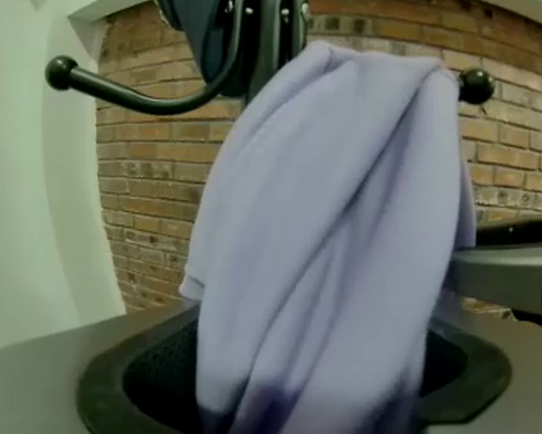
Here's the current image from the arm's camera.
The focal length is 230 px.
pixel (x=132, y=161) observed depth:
68 centimetres
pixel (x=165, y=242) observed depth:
73 centimetres
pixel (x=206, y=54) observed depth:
12 centimetres
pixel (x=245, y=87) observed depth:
14 centimetres
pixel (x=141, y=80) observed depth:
59 centimetres
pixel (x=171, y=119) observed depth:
60 centimetres
